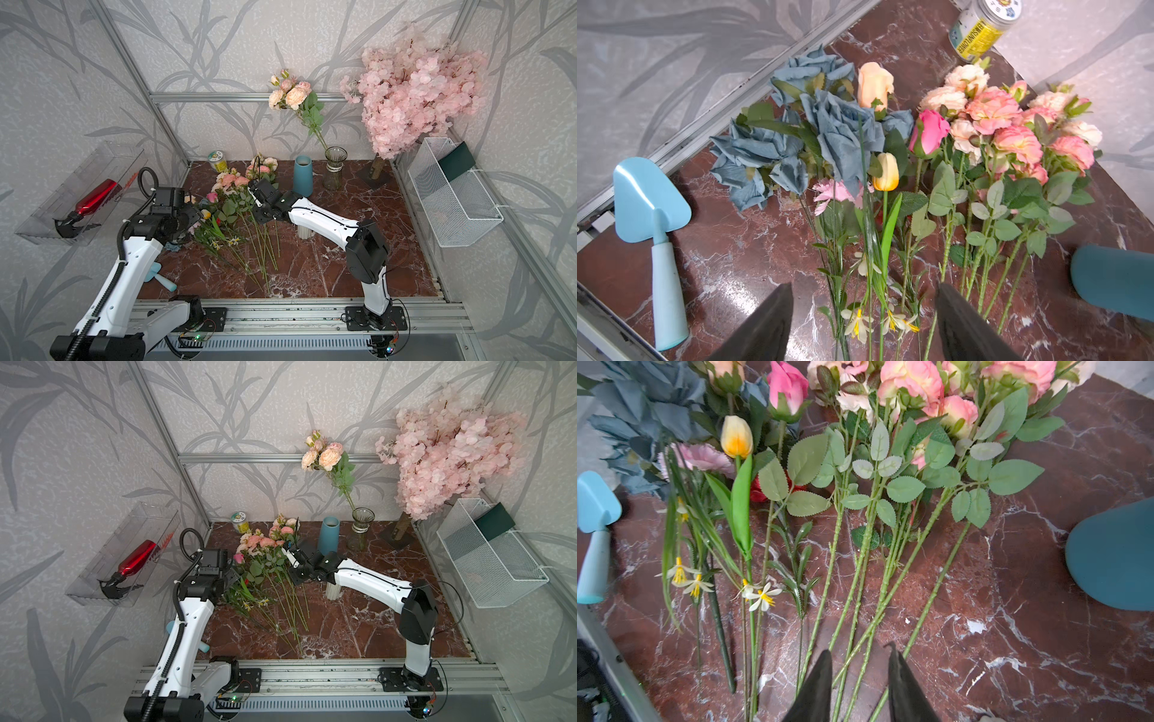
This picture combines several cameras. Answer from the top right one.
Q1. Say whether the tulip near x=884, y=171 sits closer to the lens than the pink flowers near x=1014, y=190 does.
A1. Yes

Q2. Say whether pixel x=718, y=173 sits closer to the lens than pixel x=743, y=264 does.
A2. Yes

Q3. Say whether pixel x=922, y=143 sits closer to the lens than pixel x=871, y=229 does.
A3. No

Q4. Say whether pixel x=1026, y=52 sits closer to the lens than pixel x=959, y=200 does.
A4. No

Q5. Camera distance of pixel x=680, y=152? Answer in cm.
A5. 28.0

